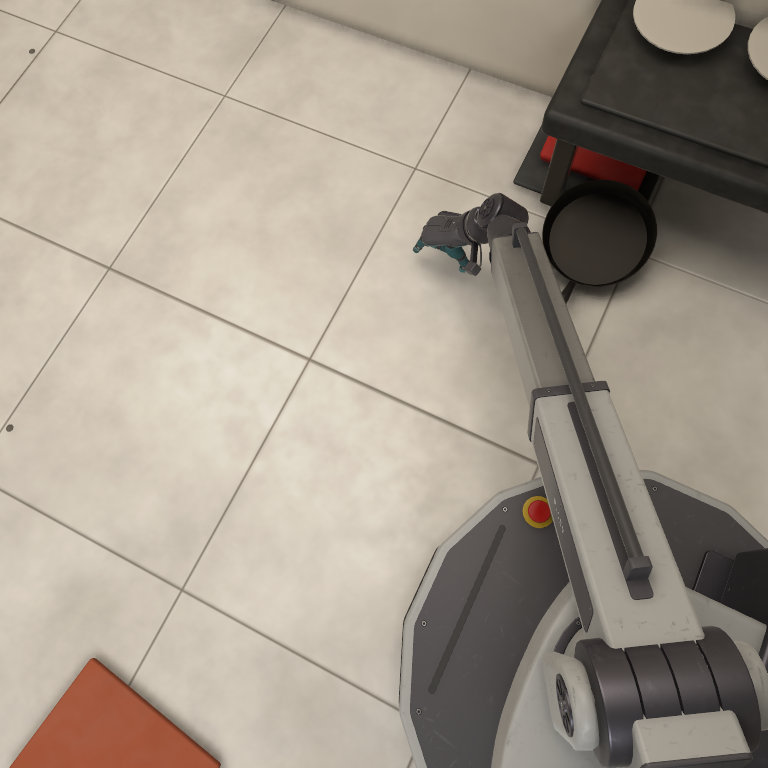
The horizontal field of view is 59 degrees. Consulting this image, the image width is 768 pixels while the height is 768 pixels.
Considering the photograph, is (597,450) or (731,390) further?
(731,390)

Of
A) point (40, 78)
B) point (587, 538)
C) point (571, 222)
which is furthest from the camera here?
point (40, 78)

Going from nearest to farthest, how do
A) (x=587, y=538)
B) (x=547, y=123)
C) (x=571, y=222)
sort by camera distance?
(x=587, y=538) < (x=547, y=123) < (x=571, y=222)

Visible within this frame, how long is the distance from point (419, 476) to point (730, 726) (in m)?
0.755

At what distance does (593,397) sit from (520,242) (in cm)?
29.7

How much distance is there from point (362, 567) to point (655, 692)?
708 mm

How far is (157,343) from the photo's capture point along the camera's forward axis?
1410 millimetres

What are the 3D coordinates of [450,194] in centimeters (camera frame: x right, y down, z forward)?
(14.6, -41.5, 148.0)

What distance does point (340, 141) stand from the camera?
5.055 ft

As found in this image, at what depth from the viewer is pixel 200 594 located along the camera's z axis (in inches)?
49.08

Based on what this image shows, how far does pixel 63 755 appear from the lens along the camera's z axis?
1.159 meters

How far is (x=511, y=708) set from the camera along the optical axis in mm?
786

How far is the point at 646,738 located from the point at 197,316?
1.137 m

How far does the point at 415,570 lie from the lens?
4.059 feet

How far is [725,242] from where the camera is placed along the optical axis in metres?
1.405

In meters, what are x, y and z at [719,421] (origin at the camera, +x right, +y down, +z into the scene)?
(0.640, 0.072, 1.289)

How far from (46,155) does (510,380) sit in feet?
3.900

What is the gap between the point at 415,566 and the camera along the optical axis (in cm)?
123.9

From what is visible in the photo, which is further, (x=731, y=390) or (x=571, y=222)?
(x=571, y=222)

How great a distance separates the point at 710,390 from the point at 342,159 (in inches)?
36.16

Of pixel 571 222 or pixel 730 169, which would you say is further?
pixel 571 222

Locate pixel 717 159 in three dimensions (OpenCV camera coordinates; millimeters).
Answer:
(555, -373, 1124)

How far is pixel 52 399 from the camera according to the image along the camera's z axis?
138.5cm
